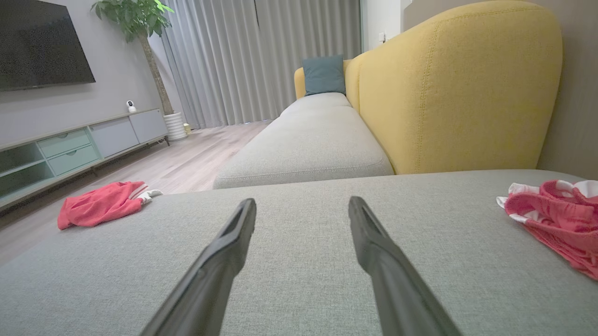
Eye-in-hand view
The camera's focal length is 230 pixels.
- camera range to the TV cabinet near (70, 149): 185.7 cm.
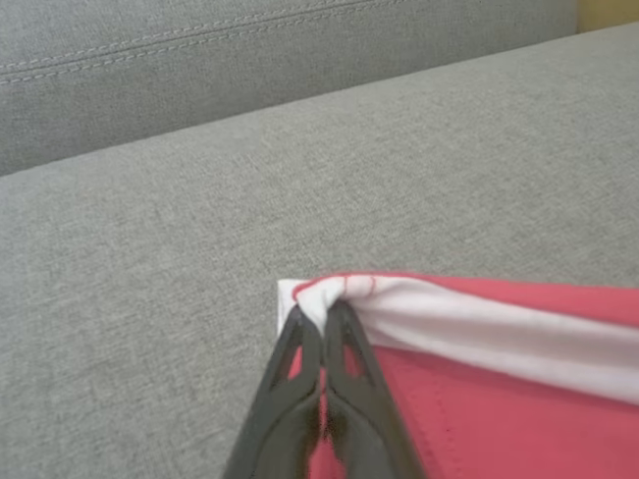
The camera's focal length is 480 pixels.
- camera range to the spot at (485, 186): 16.6 cm.
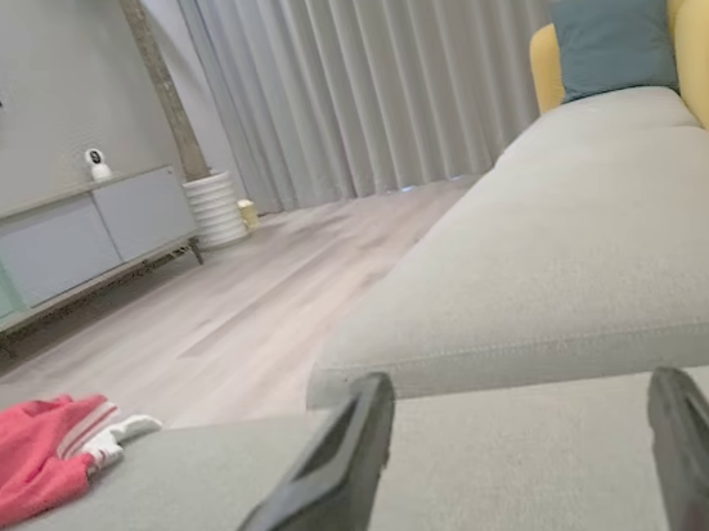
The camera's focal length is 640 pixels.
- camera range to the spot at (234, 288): 268.0 cm.
